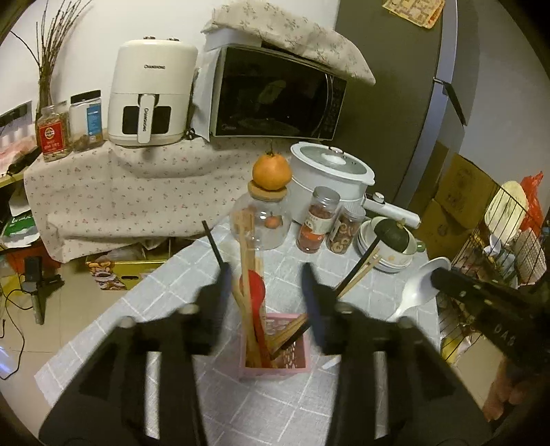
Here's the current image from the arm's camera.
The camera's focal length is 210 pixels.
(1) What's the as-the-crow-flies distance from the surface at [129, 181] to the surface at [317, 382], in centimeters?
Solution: Roughly 59.8 centimeters.
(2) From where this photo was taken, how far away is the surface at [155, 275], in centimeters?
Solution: 34.0 centimeters from the camera.
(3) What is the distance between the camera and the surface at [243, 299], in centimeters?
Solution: 19.9 centimeters.
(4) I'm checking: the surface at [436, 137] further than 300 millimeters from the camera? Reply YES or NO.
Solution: YES
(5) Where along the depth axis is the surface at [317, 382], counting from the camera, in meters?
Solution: About 0.234 meters from the camera.
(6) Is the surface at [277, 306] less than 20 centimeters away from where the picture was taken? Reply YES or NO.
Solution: NO
